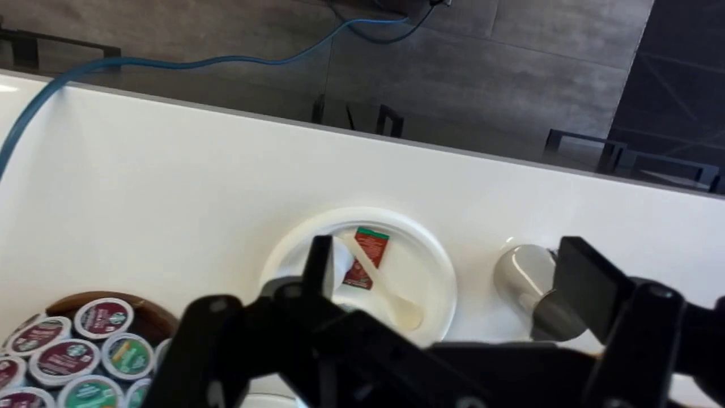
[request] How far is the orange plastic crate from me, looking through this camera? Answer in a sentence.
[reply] No orange plastic crate in view, so I can't say.
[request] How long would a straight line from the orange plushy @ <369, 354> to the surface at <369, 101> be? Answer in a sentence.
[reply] This photo doesn't show any orange plushy.
[request] Distance of the surface at <45, 62> relative to the silver cup @ <524, 272>? Answer in a sentence.
[reply] The 3D distance between the silver cup @ <524, 272> and the surface at <45, 62> comes to 1.15m.
